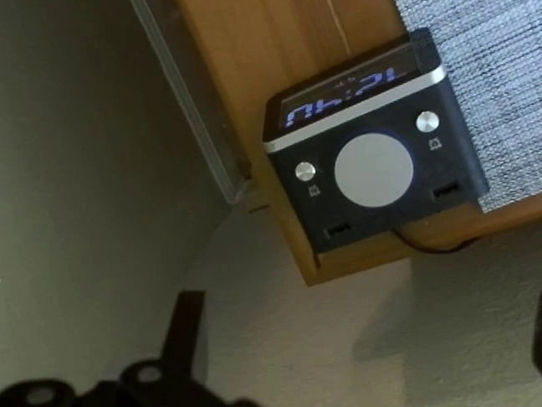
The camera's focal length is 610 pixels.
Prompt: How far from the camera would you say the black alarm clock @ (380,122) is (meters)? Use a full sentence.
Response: The z-distance from the camera to the black alarm clock @ (380,122) is 0.300m.

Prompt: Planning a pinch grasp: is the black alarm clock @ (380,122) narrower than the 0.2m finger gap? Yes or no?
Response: Yes.

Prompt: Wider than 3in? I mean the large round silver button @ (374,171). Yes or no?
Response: No.

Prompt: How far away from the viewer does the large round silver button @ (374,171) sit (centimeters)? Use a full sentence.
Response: In camera coordinates, the large round silver button @ (374,171) has a depth of 30.8cm.

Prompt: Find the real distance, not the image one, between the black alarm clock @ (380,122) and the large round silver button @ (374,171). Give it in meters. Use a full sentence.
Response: The distance of the black alarm clock @ (380,122) from the large round silver button @ (374,171) is about 0.024m.

